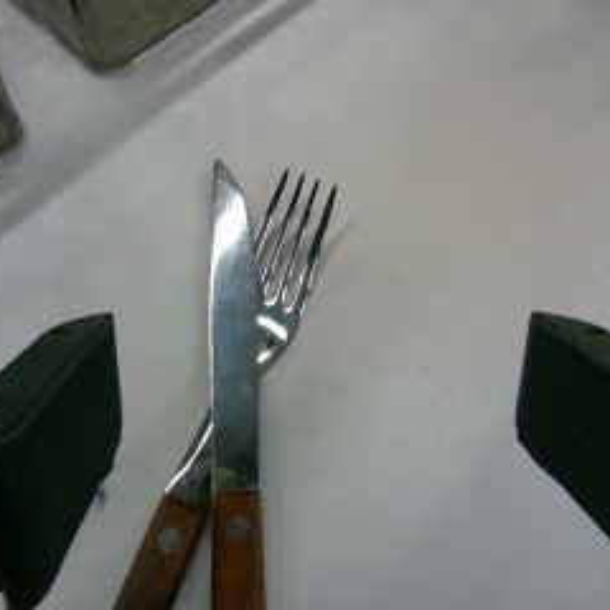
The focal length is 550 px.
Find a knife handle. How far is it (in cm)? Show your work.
Location: (237, 504)
Opposite edges: (214, 550), (263, 550)
Size in the image = 263 - 214 = 49 px
Actual size ≈ 1.3 cm
Distance = focal length · actual size / size in the image = 550 · 1.3 / 49 = 14.6 cm
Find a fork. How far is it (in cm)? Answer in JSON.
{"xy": [285, 265], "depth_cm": 18.5}
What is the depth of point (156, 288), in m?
0.178
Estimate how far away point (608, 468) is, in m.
0.080
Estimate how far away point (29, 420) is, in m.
0.065
